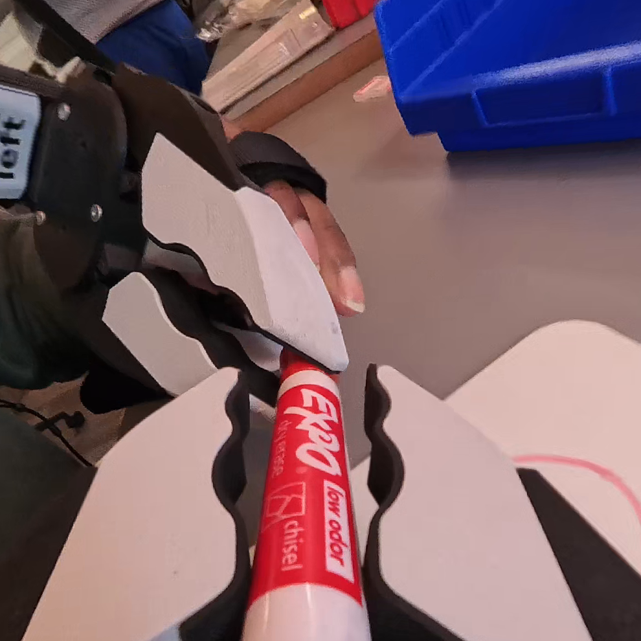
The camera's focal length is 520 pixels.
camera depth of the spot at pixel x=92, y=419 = 0.512 m
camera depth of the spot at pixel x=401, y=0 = 0.372 m
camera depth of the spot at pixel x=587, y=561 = 0.072 m
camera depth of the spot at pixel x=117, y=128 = 0.178 m
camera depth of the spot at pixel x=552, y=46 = 0.441 m
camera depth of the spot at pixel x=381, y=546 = 0.073 m
